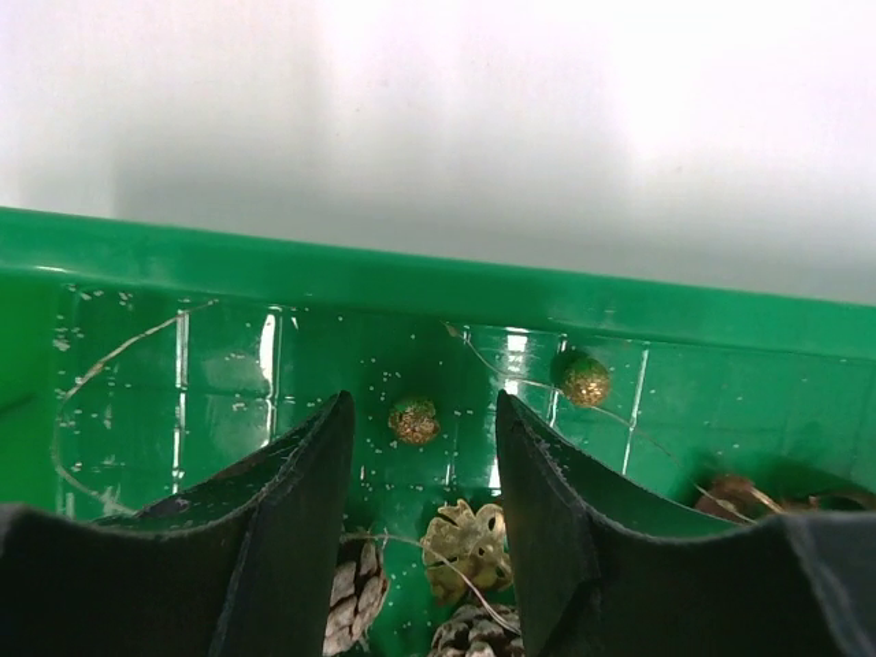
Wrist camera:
Must the pinecone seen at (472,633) travel right to line up horizontally with the gripper, which stays where it is?
no

To reach the gold glitter ball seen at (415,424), which vertical direction in the picture must the pinecone travel?
up

